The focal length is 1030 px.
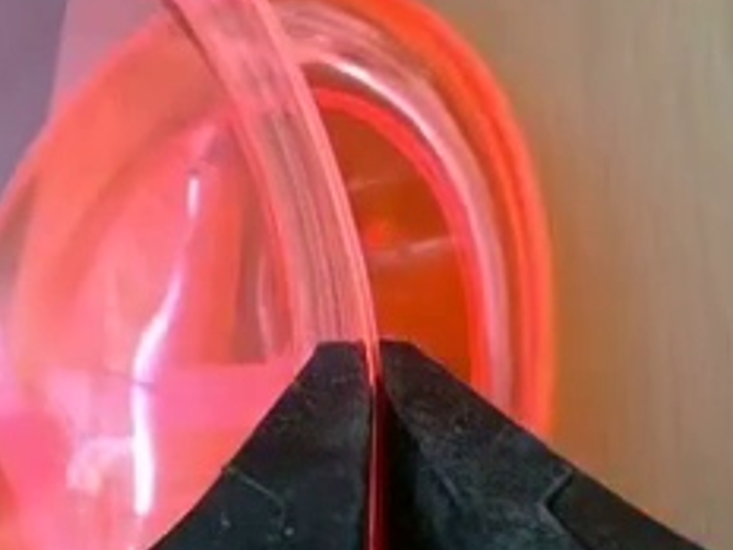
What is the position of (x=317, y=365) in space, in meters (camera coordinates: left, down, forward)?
(0.005, 0.009, 0.099)

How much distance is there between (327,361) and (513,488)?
30 mm

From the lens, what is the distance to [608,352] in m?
0.12

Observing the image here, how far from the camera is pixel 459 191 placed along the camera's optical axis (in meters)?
0.13

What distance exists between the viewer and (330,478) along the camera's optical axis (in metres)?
0.07

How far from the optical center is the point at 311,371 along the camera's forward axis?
98 millimetres

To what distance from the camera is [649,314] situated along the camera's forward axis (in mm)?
123

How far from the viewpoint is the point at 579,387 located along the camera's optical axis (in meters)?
0.13

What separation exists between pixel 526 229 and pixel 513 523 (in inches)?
2.59

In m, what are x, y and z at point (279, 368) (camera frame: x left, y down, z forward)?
(0.012, 0.012, 0.134)

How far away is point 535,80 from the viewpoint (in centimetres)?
14.3

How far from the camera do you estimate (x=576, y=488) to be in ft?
0.24

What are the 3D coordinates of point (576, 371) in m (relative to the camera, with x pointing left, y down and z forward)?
(-0.025, 0.012, 0.128)

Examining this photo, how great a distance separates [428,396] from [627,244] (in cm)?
4.6

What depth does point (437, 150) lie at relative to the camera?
0.14m
